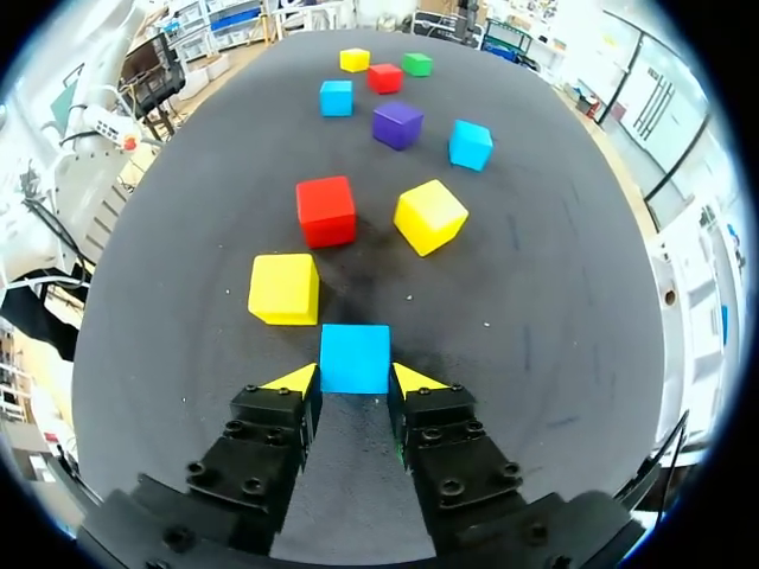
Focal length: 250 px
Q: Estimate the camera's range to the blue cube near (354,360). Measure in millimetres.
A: Approximately 100 millimetres.
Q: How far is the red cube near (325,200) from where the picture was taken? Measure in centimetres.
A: 13.3 centimetres.
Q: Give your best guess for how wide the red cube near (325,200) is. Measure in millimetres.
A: It's about 31 millimetres across.
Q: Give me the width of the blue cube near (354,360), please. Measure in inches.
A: It's about 1.1 inches across.
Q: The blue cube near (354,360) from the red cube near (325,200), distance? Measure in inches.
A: 3.4 inches or so.
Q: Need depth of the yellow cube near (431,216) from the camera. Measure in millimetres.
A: That's 131 millimetres.
